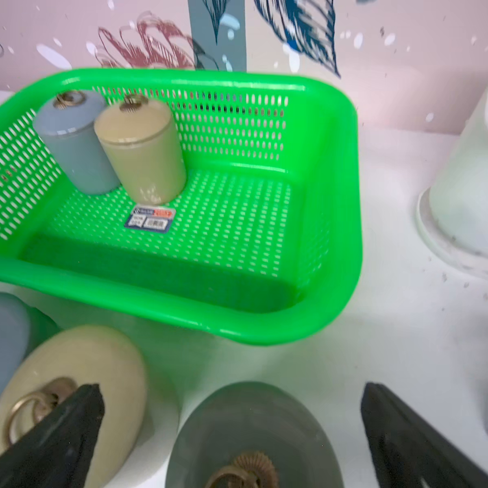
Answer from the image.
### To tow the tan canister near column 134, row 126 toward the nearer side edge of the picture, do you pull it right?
No

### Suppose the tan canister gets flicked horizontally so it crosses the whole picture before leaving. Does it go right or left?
Right

